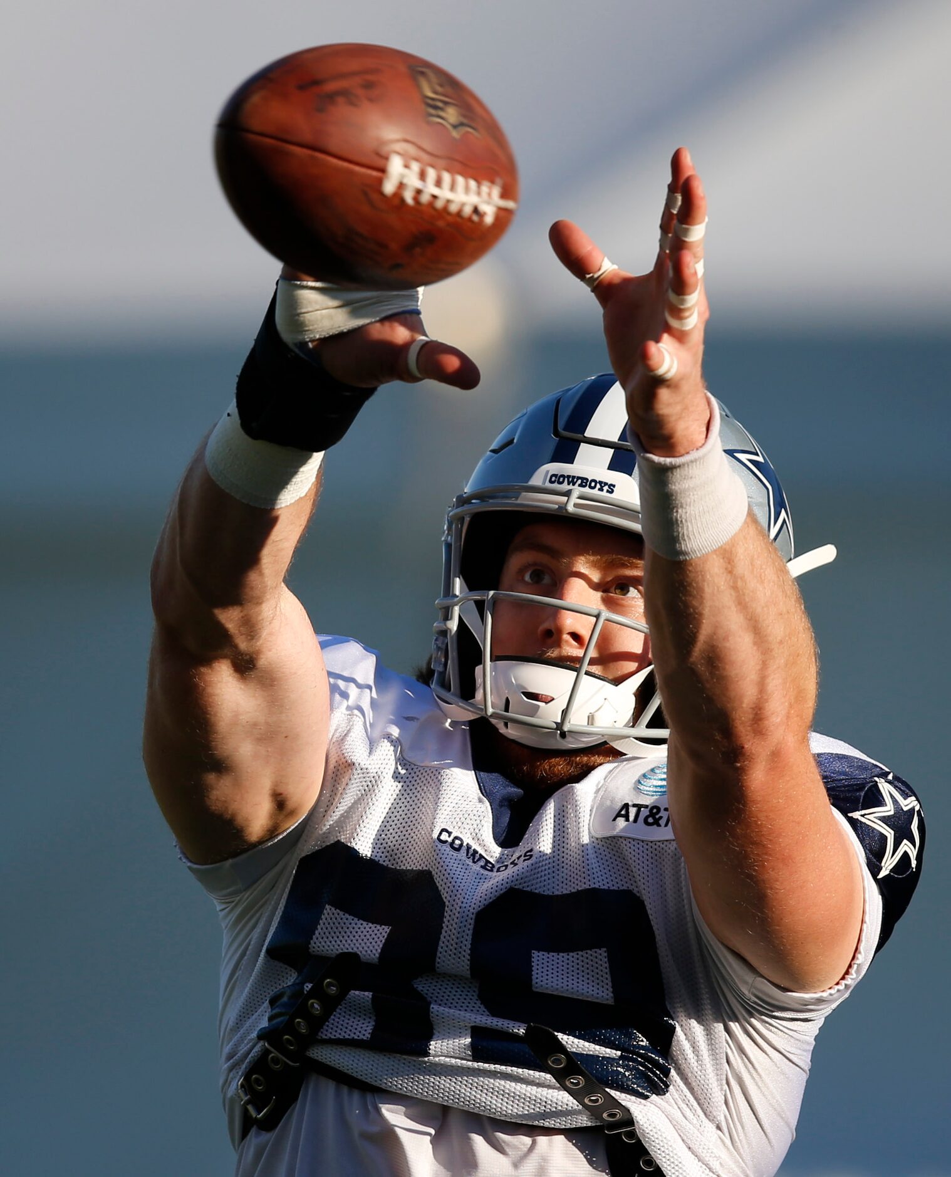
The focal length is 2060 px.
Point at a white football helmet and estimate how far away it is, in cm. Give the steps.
Position in the image: (584, 489)
Edges: (503, 729), (623, 390)
Apparent size = √((623 - 503)² + (729 - 390)²) = 360 px
Physical size ≈ 31.9 cm
Depth = focal length × physical size / apparent size = 2060 × 31.9 / 360 = 182.5 cm
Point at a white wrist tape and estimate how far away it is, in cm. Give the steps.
Position in the image: (688, 497)
Edges: (681, 559), (708, 393)
Apparent size = √((708 - 681)² + (559 - 393)²) = 168 px
Physical size ≈ 11.1 cm
Depth = focal length × physical size / apparent size = 2060 × 11.1 / 168 = 136.1 cm
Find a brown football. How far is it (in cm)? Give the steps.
Position in the image: (365, 167)
Edges: (217, 127), (514, 207)
Apparent size = √((514 - 217)² + (207 - 127)²) = 308 px
Physical size ≈ 20.6 cm
Depth = focal length × physical size / apparent size = 2060 × 20.6 / 308 = 137.8 cm
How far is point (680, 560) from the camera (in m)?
1.364
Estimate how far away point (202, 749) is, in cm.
158.8
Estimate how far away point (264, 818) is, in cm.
164.6
